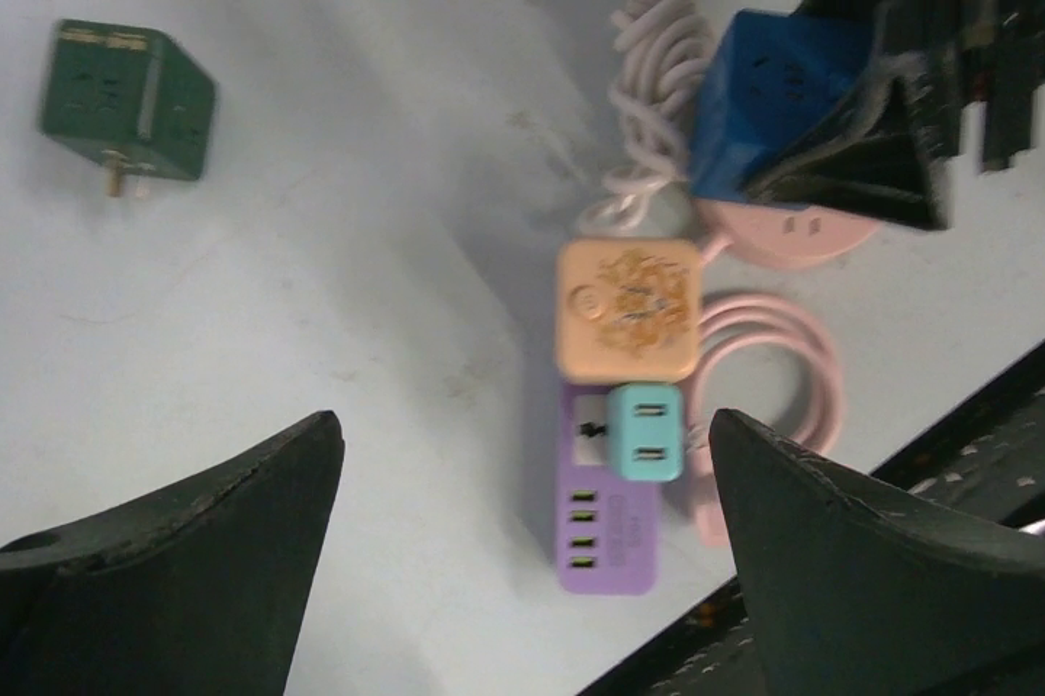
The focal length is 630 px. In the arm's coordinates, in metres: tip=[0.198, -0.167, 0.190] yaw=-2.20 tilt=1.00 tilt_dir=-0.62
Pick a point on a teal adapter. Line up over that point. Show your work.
Teal adapter: at (645, 405)
Going straight down, the gripper lands at: (530, 422)
Error right in the image ≈ 0.048 m
Error up in the image ≈ 0.008 m
Image right, in the arm's axes = (cos(yaw), sin(yaw)) = (cos(-2.20), sin(-2.20)) = (-0.589, -0.808)
Image up, in the arm's axes = (-sin(yaw), cos(yaw)) = (0.808, -0.589)
Move = error right × image right + error up × image up = 0.048 × (-0.589, -0.808) + 0.008 × (0.808, -0.589) = (-0.022, -0.043) m
New position = tip + move = (0.198, -0.167) + (-0.022, -0.043) = (0.176, -0.210) m
Length of the move = √((-0.022)² + (-0.043)²) = 0.048 m
Lined up before moving (within 0.02 m)? 0.048 ≥ 0.02, so no
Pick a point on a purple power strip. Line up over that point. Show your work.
Purple power strip: at (605, 506)
Going straight down, the gripper lands at: (530, 422)
Error right in the image ≈ 0.036 m
Error up in the image ≈ -0.041 m
Image right, in the arm's axes = (cos(yaw), sin(yaw)) = (cos(-2.20), sin(-2.20)) = (-0.589, -0.808)
Image up, in the arm's axes = (-sin(yaw), cos(yaw)) = (0.808, -0.589)
Move = error right × image right + error up × image up = 0.036 × (-0.589, -0.808) + (-0.041) × (0.808, -0.589) = (-0.054, -0.005) m
New position = tip + move = (0.198, -0.167) + (-0.054, -0.005) = (0.144, -0.172) m
Length of the move = √((-0.054)² + (-0.005)²) = 0.054 m
Lined up before moving (within 0.02 m)? 0.054 ≥ 0.02, so no
